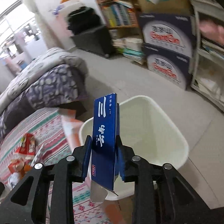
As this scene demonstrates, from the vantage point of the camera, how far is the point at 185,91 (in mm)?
565

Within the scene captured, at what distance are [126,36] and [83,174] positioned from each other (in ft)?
3.745

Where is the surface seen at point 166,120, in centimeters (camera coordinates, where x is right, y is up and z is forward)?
(13.2, -2.0, 23.3)

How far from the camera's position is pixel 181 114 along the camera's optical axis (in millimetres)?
497

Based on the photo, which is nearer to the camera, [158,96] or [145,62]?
[158,96]

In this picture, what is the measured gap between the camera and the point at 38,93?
442 mm

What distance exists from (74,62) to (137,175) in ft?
2.094

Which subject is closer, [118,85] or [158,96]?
[158,96]

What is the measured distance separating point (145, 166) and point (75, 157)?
0.054 m

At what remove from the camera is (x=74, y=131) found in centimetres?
29.7

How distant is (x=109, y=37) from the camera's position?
0.943 m

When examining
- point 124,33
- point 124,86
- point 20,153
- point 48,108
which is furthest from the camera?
point 124,33

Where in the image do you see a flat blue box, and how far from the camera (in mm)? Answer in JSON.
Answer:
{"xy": [104, 138], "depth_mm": 107}

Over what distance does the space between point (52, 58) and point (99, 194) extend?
0.681 meters

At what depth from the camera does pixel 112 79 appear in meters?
0.851

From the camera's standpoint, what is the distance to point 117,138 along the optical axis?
0.104 meters

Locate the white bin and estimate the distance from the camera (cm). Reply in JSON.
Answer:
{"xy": [152, 101], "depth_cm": 27.2}

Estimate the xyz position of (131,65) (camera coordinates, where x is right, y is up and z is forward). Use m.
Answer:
(0.188, 0.434, 0.908)

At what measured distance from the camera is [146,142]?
43.2 centimetres
